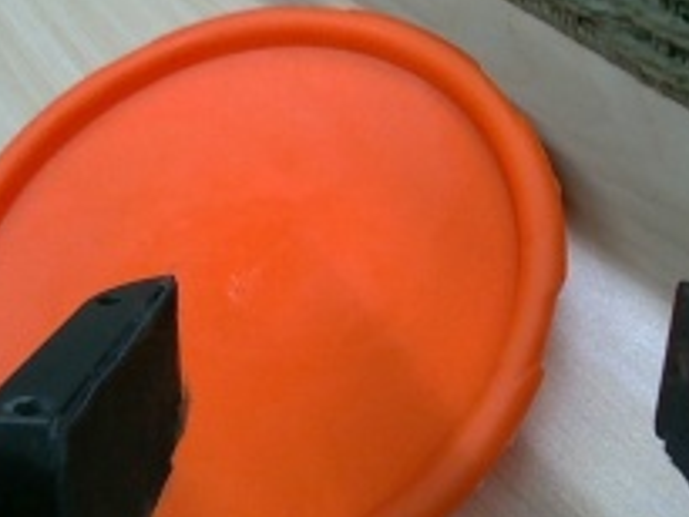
point (38,444) or point (257,21) farther away: Point (257,21).
point (173,68) observed depth: 19.6 centimeters.
depth separation point (48,374) to point (324,468): 7.5 centimeters.
more remote of point (304,159) and point (381,397): Point (304,159).
3D distance between point (304,159) and point (38,444): 12.7 centimeters.
